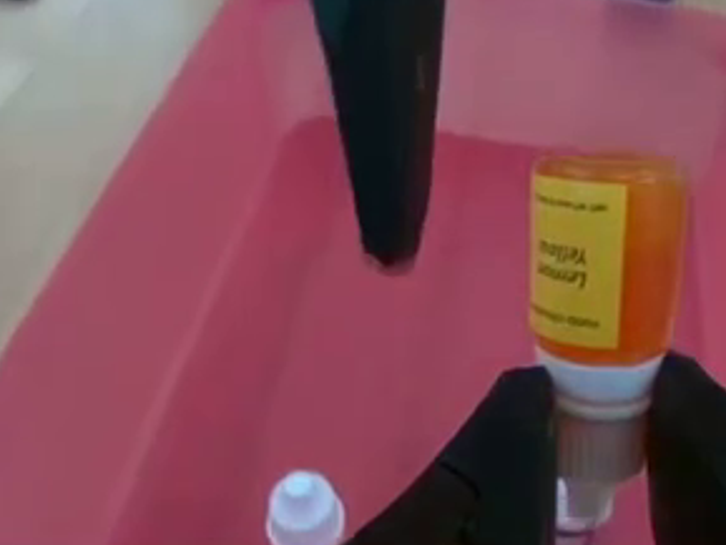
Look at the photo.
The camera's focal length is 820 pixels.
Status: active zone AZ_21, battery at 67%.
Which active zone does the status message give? The active zone is AZ_21.
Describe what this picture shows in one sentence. Black gripper fingers are above a pinkish-red tray, with an upside-down orange bottle with a yellow label between two of the dark tips and a white cap near the bottom.
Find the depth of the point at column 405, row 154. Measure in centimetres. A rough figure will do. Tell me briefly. Roughly 11 centimetres.
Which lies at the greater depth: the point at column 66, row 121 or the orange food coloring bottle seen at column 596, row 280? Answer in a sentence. The point at column 66, row 121 is deeper.
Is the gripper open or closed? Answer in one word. Open
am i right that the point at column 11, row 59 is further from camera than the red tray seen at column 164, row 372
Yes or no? Yes
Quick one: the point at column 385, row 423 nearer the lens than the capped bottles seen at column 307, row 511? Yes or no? No
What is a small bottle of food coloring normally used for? It is used to add color to food, such as icing or batter.
